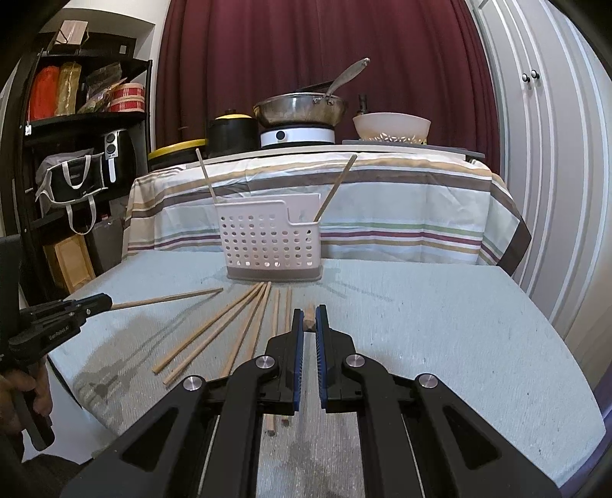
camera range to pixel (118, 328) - 0.281 meters.
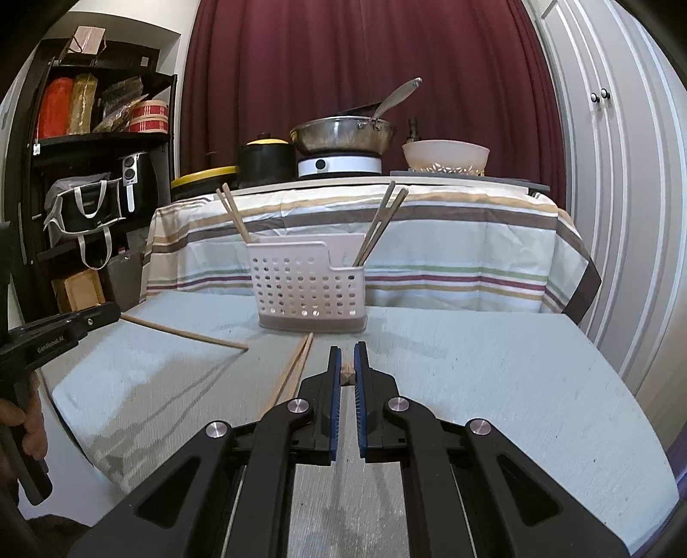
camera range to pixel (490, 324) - 0.400 meters.
